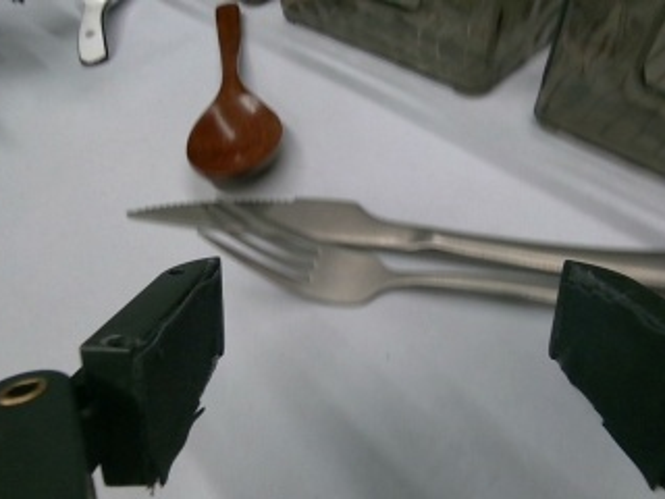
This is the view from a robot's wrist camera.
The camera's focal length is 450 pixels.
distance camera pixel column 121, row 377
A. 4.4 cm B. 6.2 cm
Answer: B
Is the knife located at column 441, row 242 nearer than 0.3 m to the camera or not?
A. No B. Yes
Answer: B
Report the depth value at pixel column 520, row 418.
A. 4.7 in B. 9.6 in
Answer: A
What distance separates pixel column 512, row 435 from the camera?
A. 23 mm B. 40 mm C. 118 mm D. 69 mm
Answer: C
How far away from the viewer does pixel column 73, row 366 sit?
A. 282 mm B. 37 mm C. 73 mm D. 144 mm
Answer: D
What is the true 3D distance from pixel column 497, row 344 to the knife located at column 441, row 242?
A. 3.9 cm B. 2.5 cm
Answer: A
